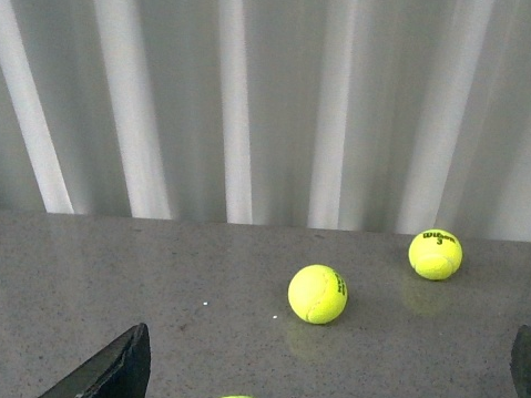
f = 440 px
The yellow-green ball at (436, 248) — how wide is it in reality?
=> 6.8 cm
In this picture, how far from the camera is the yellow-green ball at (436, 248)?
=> 57.4 cm
